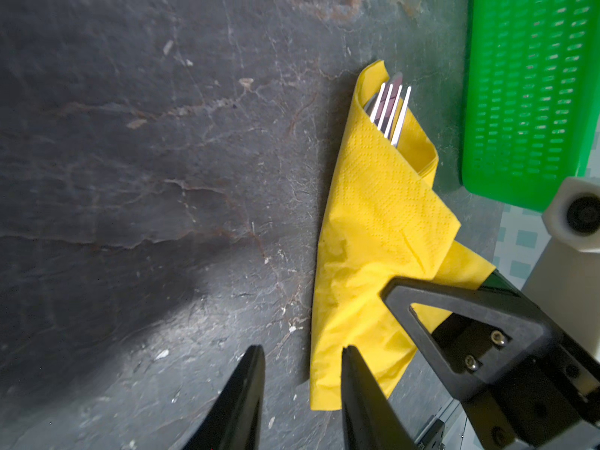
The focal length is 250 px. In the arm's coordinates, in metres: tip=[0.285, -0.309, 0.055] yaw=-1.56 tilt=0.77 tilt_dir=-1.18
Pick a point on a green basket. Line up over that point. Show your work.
Green basket: pixel (542, 44)
Spot straight below the gripper: (240, 313)
Error right in the image: about 0.244 m
Error up in the image: about 0.156 m
Image right, in the arm's axes = (cos(yaw), sin(yaw)) = (cos(-1.56), sin(-1.56)) = (0.011, -1.000)
Image up, in the arm's axes = (-sin(yaw), cos(yaw)) = (1.000, 0.011)
Move = error right * image right + error up * image up = 0.244 * (0.011, -1.000) + 0.156 * (1.000, 0.011) = (0.159, -0.242) m
Goal = tip + move = (0.285, -0.309) + (0.159, -0.242) = (0.444, -0.551) m
Distance to move = sqrt(0.159^2 + (-0.242)^2) = 0.290 m
Lined up before the move (within 0.02 m)? 0.290 >= 0.02, so no
